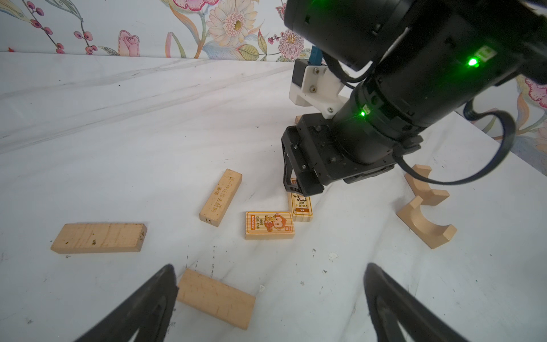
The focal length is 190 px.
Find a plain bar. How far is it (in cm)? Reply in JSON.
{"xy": [99, 237], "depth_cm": 19.7}
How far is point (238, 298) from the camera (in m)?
0.185
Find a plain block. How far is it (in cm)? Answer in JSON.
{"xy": [216, 298], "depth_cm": 18.3}
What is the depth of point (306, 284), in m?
0.216
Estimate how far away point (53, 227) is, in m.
0.210
